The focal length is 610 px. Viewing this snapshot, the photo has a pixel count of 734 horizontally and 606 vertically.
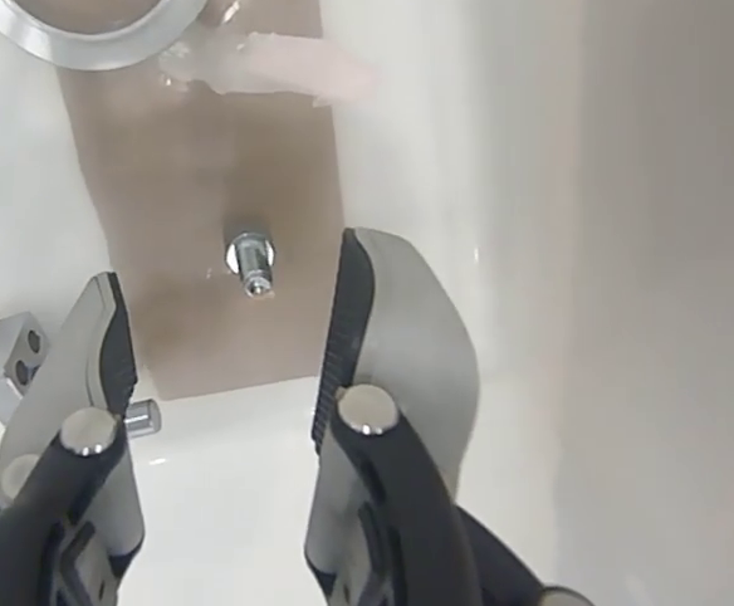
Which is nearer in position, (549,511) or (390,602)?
(390,602)

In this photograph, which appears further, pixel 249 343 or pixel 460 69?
pixel 249 343

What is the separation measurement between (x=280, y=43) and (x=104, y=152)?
4.6 centimetres

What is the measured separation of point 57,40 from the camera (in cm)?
10.5

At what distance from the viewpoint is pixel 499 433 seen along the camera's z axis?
0.223 m

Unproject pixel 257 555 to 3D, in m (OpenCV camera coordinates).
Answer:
(-0.039, 0.098, 0.236)

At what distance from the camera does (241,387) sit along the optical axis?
184 mm

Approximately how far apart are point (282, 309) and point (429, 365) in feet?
0.245

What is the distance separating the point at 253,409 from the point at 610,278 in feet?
0.351

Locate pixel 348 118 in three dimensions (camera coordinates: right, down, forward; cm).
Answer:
(-0.3, -4.3, 14.3)

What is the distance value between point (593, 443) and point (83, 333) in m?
0.175

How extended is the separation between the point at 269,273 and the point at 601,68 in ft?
0.292

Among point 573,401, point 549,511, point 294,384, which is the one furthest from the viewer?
point 549,511

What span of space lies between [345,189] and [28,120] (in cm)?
7.8

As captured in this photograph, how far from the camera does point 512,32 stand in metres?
0.142

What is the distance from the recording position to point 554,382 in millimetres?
211

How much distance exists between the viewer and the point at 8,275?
140 millimetres

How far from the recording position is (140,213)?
14.1 centimetres

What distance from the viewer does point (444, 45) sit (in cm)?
14.0

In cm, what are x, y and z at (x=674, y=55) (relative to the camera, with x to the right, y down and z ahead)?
(6.9, -5.6, 15.2)

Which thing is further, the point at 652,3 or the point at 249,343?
the point at 249,343

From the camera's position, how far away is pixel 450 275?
17.9 centimetres

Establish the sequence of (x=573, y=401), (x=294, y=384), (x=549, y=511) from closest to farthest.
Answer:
(x=294, y=384) → (x=573, y=401) → (x=549, y=511)
